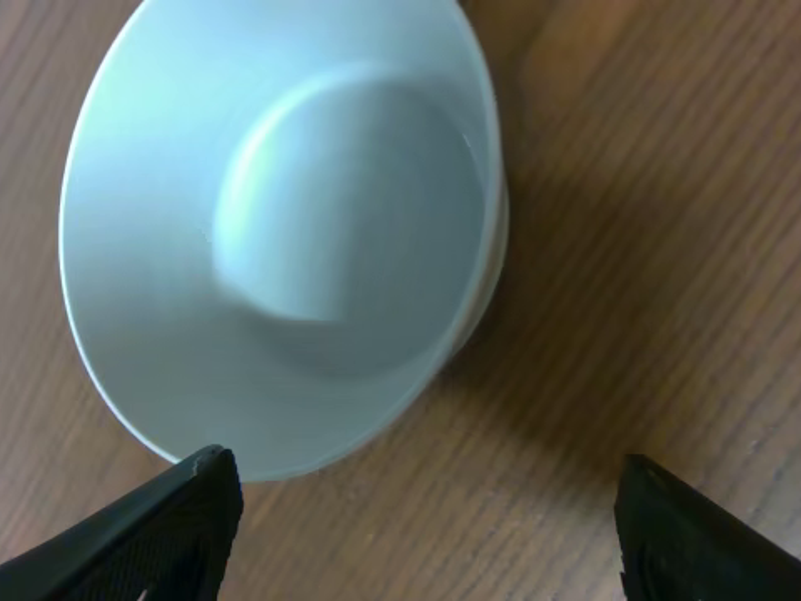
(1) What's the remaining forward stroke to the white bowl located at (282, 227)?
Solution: roughly 3 in
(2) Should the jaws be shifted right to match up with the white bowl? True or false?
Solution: false
